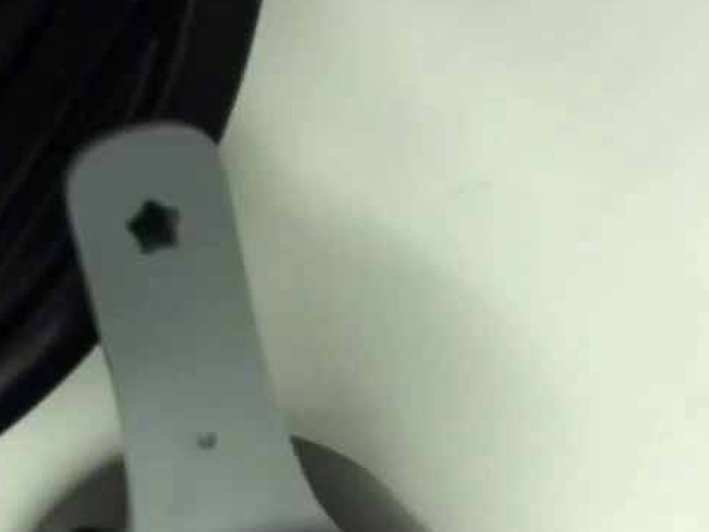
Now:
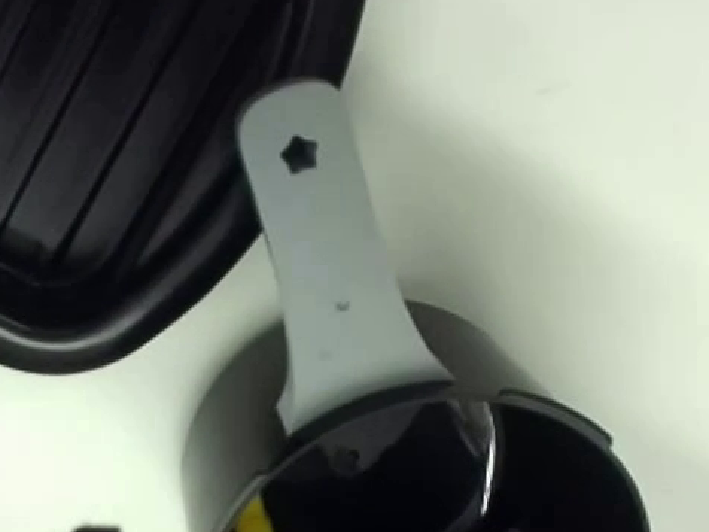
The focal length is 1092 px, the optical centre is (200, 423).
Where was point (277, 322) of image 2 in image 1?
[114, 465]
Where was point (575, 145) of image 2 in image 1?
[496, 258]
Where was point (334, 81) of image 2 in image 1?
[209, 133]
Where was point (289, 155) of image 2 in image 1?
[140, 227]
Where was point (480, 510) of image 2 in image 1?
out of view
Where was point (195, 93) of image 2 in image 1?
[28, 154]
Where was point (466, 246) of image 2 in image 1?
[364, 374]
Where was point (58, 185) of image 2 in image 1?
out of view
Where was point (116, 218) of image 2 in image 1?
out of view
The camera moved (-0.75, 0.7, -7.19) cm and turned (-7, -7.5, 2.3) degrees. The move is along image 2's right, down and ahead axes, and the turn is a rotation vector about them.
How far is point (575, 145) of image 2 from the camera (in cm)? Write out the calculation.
Match in image 1: (496, 258)
Lens distortion: small
Without the rotation = (496, 258) rotated by (7, 7.5, -2.3) degrees = (657, 91)
Parallax in x = 657 - 575 = 82 px
Pixels from centre = 657 - 200 = 457 px
Depth = (focal length * move right - pixels from centre * move ahead) / parallax = (1092 * (-0.75) - 457 * (-7.19)) / 82 = (-819 - (-3285.83)) / 82 = 2466.83 / 82 = 30.1 cm
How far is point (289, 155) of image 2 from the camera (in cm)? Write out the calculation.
Match in image 1: (140, 227)
Lens distortion: small
Without the rotation = (140, 227) rotated by (7, 7.5, -2.3) degrees = (273, 85)
Parallax in y = 85 - 155 = -70 px
Pixels from centre = 85 - 423 = -338 px
Depth = (focal length * move down - pixels from centre * move ahead) / parallax = (1092 * 0.7 - (-338) * (-7.19)) / (-70) = (764.4 - 2430.22) / (-70) = -1665.82 / (-70) = 23.8 cm
